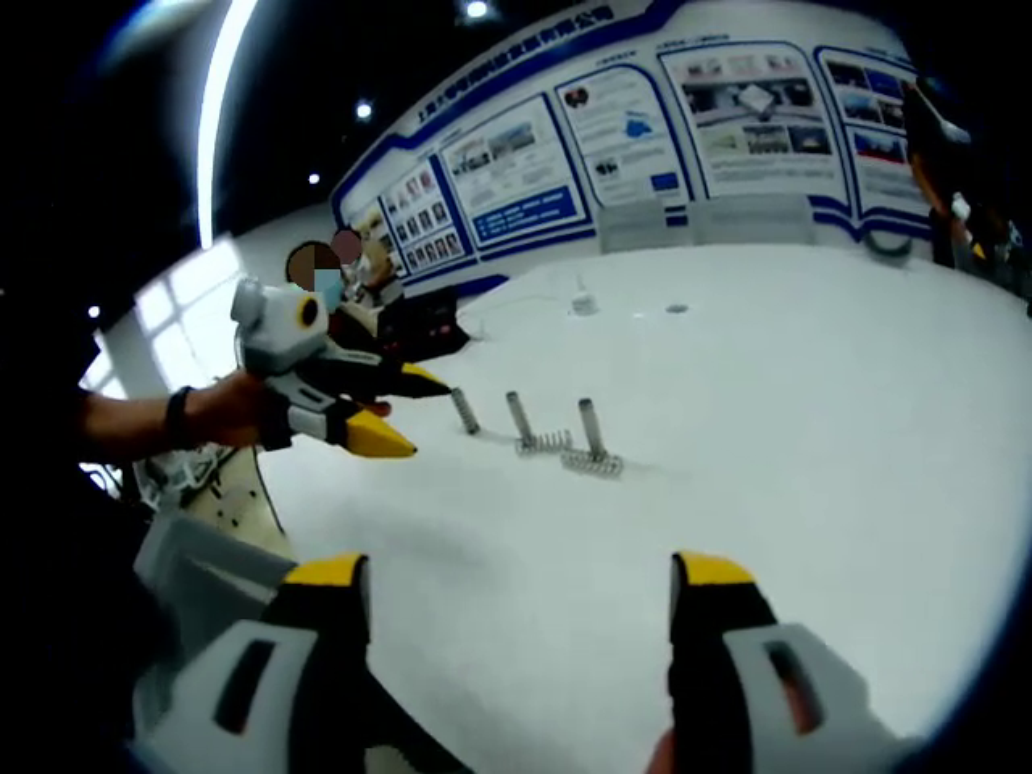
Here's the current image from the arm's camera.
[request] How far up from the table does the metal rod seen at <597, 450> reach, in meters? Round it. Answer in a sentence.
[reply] It stands 0.05 metres high.
